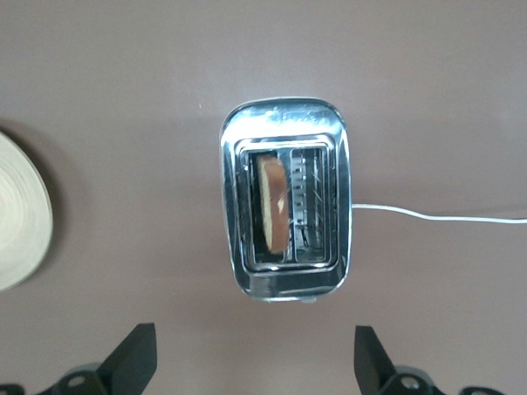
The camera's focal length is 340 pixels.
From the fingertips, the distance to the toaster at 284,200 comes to 0.200m.
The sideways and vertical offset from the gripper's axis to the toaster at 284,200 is 0.016m to the right and 0.049m up.
